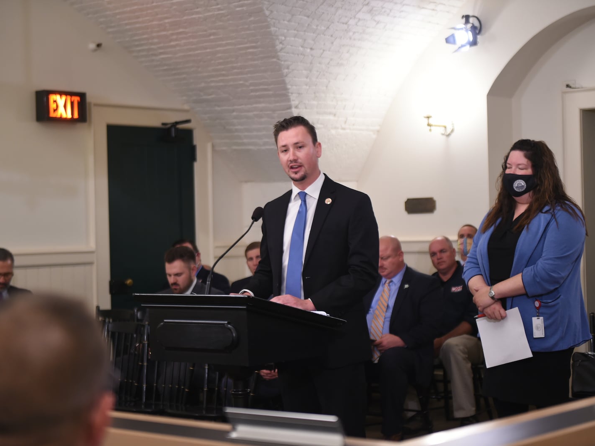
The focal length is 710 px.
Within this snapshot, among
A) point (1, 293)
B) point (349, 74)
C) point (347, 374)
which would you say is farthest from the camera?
point (349, 74)

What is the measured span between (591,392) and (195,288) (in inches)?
96.0

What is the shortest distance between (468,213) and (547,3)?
1740 mm

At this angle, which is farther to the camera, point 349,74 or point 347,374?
point 349,74

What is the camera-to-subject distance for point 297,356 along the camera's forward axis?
1962 millimetres

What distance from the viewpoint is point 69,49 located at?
6.05 m

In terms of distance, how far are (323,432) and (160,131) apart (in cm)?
586

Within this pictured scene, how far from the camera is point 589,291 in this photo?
5636 millimetres

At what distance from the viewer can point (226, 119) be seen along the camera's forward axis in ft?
21.5

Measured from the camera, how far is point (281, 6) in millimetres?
5075

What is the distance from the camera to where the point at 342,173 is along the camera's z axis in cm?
664

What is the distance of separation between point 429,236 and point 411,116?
3.53 feet

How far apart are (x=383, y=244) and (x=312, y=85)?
6.19 ft

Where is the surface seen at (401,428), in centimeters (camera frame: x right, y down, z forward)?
(59, 117, 407)

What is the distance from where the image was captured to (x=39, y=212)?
588 centimetres

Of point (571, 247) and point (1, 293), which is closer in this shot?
point (571, 247)

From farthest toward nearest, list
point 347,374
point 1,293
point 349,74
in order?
point 349,74 > point 1,293 > point 347,374

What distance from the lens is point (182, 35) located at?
5.81 m

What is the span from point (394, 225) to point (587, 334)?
3.96 metres

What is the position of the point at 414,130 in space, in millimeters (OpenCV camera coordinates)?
(1036, -823, 6326)

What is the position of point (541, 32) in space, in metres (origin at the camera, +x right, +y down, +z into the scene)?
(1.88, -1.47, 5.50)

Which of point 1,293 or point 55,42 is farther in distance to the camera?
point 55,42

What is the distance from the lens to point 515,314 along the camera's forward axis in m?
2.49
